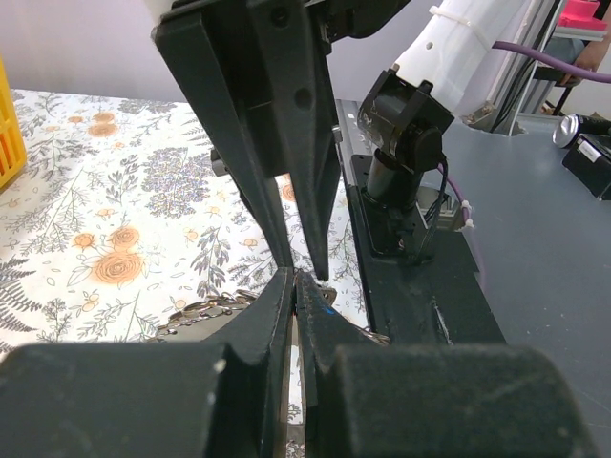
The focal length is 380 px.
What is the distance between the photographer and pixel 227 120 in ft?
0.515

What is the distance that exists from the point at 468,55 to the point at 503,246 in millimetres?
217

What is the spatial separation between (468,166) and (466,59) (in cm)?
24.6

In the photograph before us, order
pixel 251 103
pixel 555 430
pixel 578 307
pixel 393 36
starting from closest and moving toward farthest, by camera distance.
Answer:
pixel 555 430 < pixel 251 103 < pixel 578 307 < pixel 393 36

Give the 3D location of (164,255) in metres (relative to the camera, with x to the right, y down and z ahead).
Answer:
(-0.132, 0.023, 0.371)

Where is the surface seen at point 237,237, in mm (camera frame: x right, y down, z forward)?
(-65, 5, 400)

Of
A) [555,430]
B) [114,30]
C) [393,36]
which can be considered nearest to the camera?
[555,430]

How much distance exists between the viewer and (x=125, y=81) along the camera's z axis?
633 millimetres

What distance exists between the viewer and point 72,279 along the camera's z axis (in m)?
0.339

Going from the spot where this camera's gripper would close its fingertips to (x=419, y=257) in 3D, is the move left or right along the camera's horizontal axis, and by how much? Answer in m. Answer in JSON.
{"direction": "right", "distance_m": 0.127}

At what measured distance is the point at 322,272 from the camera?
0.555ft

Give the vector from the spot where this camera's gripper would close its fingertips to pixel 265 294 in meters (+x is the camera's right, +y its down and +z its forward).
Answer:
(-0.008, 0.000, -0.038)

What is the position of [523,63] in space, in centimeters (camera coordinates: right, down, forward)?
(36.7, -27.5, 60.1)

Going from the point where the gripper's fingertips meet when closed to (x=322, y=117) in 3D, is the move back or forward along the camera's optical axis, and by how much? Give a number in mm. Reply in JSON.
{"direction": "forward", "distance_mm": 23}

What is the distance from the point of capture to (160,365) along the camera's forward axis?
0.105 feet

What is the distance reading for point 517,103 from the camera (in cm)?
63.2

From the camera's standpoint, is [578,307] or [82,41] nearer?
[578,307]

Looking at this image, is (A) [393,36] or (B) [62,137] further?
(A) [393,36]

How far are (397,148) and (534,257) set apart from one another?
0.209 m

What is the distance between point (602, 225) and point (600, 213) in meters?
0.030

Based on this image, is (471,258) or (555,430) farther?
(471,258)

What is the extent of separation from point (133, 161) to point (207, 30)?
15.17 inches

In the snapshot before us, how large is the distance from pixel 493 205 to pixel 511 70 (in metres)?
0.283

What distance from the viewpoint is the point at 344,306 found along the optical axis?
0.346m

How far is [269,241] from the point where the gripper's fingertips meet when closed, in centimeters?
2.6

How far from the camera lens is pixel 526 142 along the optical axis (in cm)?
64.2

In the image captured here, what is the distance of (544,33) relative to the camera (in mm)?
575
